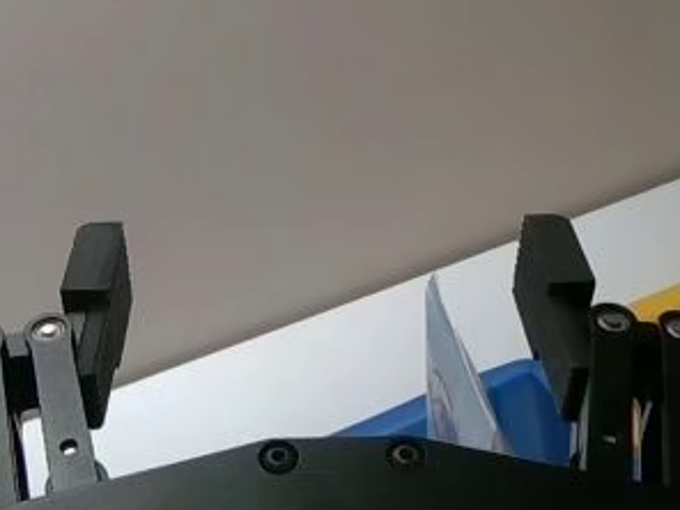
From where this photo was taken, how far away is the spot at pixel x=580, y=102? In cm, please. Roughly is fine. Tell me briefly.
65 cm from the camera.
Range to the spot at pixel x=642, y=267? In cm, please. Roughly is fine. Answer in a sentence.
The camera is 62 cm from the spot at pixel x=642, y=267.
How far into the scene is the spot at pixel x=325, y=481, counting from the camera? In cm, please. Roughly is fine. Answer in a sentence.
Its depth is about 12 cm.
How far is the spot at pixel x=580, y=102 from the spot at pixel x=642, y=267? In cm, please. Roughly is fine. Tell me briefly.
~12 cm
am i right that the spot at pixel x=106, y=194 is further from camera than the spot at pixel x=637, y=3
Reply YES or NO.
NO
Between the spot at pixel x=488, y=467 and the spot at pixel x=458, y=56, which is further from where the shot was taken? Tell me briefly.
Probably the spot at pixel x=458, y=56.
